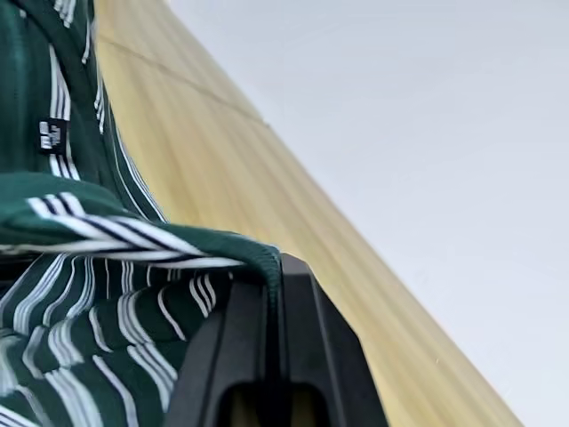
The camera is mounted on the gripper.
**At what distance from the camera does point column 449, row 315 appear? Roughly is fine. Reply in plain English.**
Close to 578 millimetres.

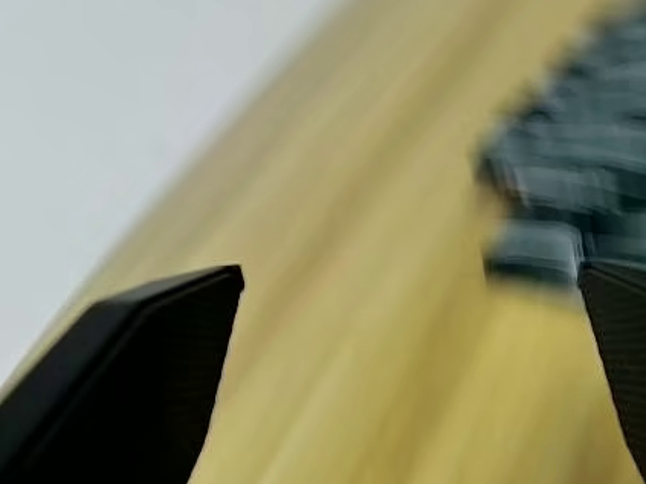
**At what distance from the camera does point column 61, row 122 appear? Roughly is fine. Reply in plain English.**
Close to 578 millimetres.

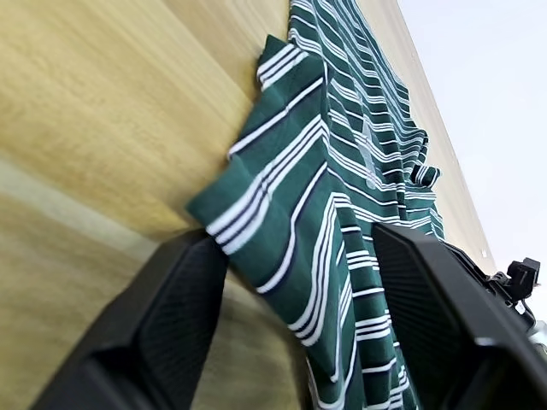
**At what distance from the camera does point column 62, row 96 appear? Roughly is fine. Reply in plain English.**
Close to 70 millimetres.

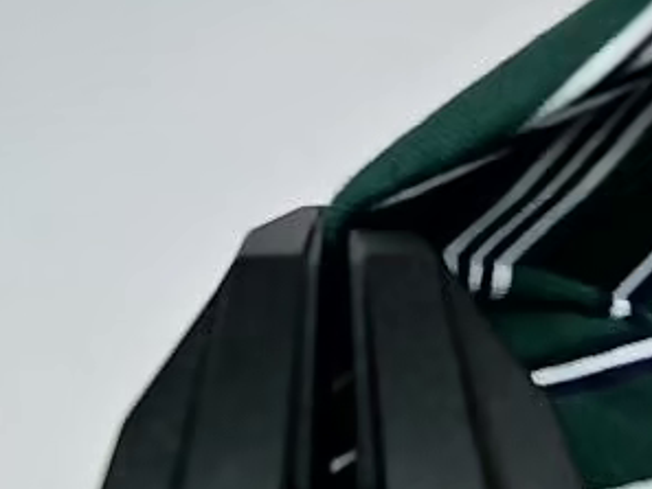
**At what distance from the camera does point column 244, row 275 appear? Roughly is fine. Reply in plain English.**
Close to 74 millimetres.

